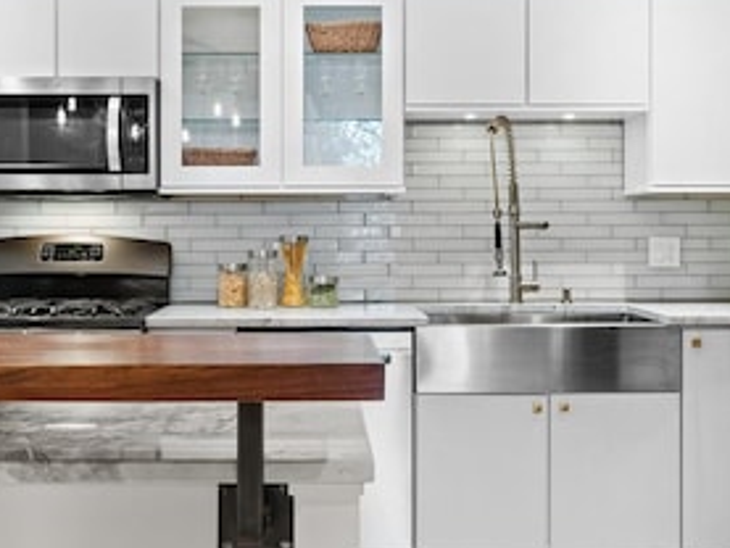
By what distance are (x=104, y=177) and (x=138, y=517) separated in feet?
8.13

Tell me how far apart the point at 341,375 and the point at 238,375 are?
12 cm

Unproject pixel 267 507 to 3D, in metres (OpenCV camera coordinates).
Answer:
(-0.14, 0.33, 1.50)

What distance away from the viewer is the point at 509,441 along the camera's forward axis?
372cm

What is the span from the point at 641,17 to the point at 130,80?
1.91 metres

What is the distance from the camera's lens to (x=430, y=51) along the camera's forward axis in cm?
393

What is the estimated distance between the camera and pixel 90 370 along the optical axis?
48.4 inches

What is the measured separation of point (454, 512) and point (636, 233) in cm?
142

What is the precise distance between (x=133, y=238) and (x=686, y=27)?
2283 millimetres

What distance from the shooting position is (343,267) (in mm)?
4291

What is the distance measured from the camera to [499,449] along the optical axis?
3.72 meters

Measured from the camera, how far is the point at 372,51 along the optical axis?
3933mm

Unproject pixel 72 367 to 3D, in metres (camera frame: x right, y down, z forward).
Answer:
(-0.34, 0.11, 1.22)

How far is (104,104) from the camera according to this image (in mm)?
3806

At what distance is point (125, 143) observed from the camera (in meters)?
3.81

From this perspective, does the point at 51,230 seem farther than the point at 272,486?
Yes

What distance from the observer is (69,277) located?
13.6ft

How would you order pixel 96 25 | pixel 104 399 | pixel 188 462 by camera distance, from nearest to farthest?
pixel 104 399
pixel 188 462
pixel 96 25

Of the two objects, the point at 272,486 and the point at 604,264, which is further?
the point at 604,264

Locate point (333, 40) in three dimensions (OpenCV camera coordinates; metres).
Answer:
(-0.12, -0.87, 3.92)

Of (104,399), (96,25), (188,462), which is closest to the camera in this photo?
(104,399)

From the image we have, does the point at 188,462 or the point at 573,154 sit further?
the point at 573,154

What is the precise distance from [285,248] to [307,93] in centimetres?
62
